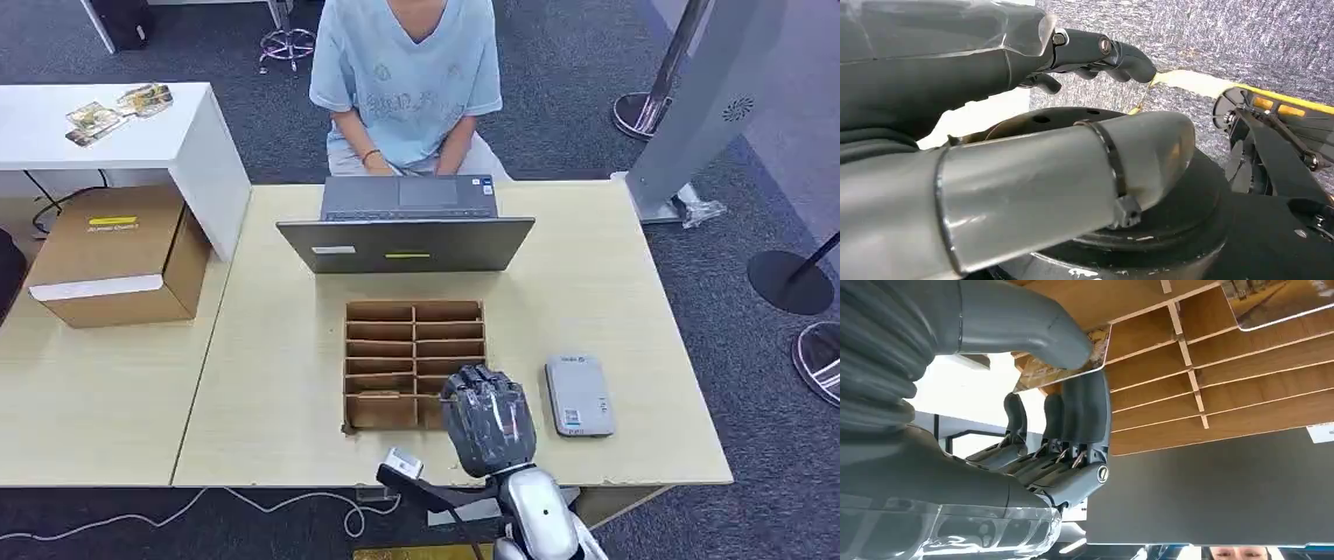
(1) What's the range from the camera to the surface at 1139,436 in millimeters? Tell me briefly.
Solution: Close to 243 millimeters.
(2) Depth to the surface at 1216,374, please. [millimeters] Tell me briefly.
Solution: The surface at 1216,374 sits about 169 millimeters away.
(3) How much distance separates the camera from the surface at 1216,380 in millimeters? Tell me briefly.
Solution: That's 168 millimeters.
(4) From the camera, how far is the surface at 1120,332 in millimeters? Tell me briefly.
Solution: 152 millimeters.
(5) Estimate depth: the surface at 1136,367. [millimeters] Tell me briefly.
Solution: I'd say 176 millimeters.
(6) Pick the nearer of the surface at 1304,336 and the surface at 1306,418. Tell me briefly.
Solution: The surface at 1304,336 is the nearer one.
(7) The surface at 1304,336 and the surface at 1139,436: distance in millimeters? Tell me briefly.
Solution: I get 141 millimeters.
